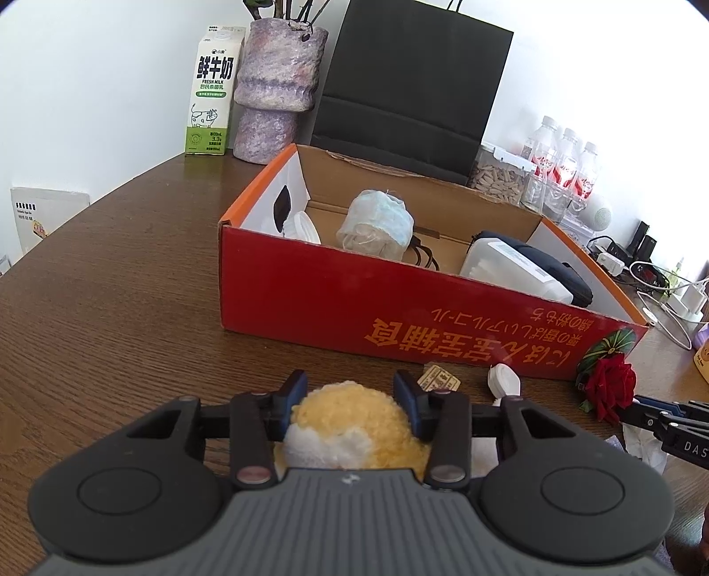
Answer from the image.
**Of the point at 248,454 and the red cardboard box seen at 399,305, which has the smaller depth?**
Going with the point at 248,454.

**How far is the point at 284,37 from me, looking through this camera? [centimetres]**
I'd estimate 37 centimetres.

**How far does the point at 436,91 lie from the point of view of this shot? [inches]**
It's about 16 inches away.

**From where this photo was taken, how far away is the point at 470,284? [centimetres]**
Somewhere near 17 centimetres.

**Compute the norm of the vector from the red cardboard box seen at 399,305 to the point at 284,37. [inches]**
They're about 17 inches apart.

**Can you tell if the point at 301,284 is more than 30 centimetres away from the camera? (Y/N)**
N

